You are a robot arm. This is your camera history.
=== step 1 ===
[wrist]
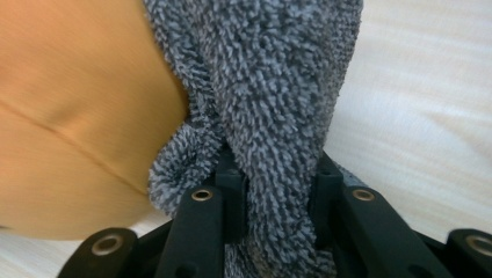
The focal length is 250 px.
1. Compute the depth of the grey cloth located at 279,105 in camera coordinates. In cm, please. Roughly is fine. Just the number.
7
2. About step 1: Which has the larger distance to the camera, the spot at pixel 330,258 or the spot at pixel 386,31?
spot at pixel 386,31
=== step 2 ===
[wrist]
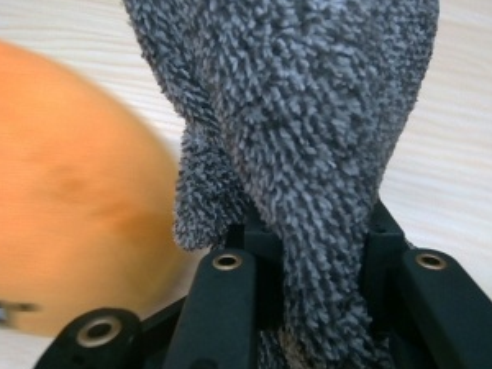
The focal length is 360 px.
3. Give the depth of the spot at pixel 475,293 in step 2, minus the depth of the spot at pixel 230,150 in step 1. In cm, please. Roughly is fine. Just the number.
-3
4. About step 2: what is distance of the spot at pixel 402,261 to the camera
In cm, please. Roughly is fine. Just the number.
7
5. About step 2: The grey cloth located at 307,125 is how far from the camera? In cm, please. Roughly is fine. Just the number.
7
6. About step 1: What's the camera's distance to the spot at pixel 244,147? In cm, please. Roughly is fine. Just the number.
7
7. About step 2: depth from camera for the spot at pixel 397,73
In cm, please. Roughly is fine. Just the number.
7
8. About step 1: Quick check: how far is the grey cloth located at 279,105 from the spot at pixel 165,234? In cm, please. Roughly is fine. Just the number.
5
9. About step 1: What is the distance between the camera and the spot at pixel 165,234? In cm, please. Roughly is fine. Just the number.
7
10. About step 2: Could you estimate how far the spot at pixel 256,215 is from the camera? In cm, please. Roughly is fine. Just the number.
8
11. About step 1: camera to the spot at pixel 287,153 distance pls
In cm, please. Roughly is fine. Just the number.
7
